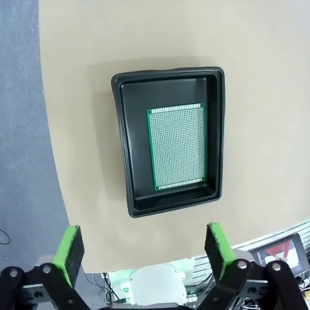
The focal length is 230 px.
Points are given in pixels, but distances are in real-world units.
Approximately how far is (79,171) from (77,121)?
70 mm

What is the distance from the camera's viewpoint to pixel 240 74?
1.015ft

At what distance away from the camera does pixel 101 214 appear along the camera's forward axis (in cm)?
33.8

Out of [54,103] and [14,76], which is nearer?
[54,103]

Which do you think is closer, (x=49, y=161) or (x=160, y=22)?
(x=160, y=22)

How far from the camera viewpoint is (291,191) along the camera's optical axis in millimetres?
423

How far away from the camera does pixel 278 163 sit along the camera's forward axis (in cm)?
38.5

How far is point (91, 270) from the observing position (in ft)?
1.230

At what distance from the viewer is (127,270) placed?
0.556m

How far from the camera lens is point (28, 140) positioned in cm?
108.5

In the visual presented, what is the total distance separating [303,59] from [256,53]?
4.42 inches

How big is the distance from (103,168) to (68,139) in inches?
2.48

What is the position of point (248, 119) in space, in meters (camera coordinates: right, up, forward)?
(0.145, 0.055, 0.338)

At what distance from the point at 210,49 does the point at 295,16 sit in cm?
19.1

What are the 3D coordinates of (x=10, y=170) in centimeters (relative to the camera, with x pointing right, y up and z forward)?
(-80.2, -8.3, 111.3)

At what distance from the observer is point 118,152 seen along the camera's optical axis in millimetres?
309
